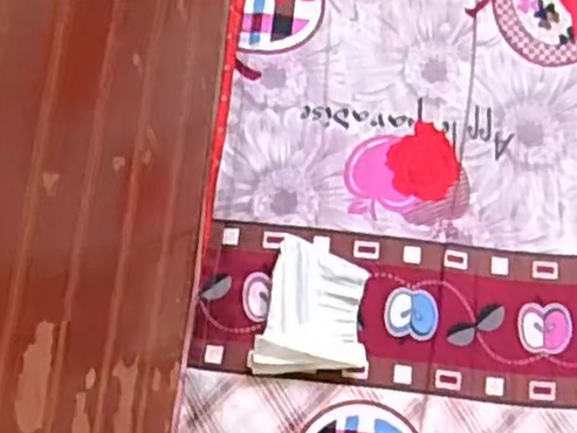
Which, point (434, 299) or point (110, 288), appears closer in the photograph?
point (110, 288)

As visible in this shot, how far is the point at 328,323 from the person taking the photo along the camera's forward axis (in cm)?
83.4

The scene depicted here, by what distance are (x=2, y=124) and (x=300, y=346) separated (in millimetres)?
400

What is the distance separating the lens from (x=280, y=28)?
931 millimetres

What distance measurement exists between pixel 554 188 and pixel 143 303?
19.23 inches

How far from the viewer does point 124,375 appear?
66.8 centimetres

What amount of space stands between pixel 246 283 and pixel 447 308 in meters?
0.219

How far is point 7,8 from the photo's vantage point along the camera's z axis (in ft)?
1.785

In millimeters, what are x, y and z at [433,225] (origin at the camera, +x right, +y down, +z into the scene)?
(161, 10, 877)

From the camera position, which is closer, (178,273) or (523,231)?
(178,273)

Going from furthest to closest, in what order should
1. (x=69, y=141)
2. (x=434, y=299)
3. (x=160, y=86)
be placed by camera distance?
1. (x=434, y=299)
2. (x=160, y=86)
3. (x=69, y=141)

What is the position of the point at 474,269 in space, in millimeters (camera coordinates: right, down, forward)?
(204, 58, 865)

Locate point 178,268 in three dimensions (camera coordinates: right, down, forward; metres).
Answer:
(-0.108, 0.051, 0.765)

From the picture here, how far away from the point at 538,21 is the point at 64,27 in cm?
59.2

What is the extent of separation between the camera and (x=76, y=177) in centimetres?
61.4

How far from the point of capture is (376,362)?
2.728 ft

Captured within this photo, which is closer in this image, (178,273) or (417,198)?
(178,273)

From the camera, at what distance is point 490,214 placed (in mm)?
887

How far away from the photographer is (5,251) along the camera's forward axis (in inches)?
21.20

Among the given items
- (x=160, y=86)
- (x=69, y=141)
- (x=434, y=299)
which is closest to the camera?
(x=69, y=141)

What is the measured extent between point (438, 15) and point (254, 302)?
412mm

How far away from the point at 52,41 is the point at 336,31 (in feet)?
1.400

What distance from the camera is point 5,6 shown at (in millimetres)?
542
